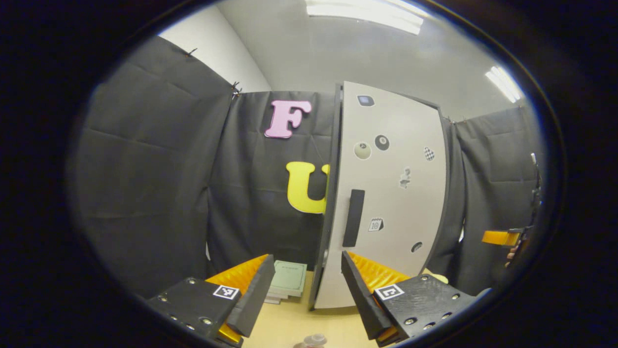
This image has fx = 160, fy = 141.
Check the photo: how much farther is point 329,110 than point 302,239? about 14.6 centimetres
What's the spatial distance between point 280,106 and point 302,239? about 99.9 centimetres
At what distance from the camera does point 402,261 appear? about 35.9 centimetres
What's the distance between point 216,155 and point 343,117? about 86.1 centimetres
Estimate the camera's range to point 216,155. about 90.3 centimetres
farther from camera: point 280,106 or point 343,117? point 280,106
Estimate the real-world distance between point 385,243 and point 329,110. about 95.1 centimetres
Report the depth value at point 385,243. about 37.0 centimetres
